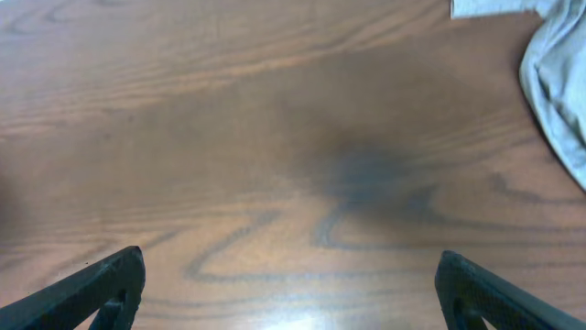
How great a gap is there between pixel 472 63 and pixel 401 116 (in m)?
0.097

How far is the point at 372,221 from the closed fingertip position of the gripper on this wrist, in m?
0.209

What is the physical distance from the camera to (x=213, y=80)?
0.393 meters

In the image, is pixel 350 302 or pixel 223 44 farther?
pixel 223 44

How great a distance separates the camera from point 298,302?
277 millimetres

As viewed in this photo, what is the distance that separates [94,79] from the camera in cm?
44.6

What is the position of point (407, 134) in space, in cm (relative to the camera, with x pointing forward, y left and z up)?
(30.9, -12.3, 3.1)

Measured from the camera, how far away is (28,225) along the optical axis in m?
0.378

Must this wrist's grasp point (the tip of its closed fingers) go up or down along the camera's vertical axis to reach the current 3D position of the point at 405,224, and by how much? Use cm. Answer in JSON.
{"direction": "down", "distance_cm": 2.2}

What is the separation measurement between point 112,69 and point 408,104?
42.3cm

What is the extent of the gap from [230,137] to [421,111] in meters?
0.217

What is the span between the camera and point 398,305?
0.257 meters

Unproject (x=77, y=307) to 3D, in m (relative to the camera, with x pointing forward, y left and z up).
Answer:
(0.067, 0.048, -0.033)

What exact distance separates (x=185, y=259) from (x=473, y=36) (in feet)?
1.317

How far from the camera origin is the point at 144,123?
0.394 metres

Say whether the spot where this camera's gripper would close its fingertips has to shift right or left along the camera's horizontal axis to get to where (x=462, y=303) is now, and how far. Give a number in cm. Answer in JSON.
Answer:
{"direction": "right", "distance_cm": 4.8}

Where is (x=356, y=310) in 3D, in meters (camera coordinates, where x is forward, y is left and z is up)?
(0.264, -0.059, -0.131)

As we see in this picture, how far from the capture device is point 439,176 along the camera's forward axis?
0.942 feet

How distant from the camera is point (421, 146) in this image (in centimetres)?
30.1

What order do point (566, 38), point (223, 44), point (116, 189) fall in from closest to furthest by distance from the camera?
1. point (566, 38)
2. point (116, 189)
3. point (223, 44)

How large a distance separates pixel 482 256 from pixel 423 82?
184 millimetres

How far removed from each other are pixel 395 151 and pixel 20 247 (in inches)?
18.33

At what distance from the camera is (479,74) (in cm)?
31.3

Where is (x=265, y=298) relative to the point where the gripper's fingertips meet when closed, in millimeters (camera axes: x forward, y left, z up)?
(190, 23, -94)

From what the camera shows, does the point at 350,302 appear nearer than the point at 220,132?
Yes

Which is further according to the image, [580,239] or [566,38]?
[566,38]

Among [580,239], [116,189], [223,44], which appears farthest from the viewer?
[223,44]
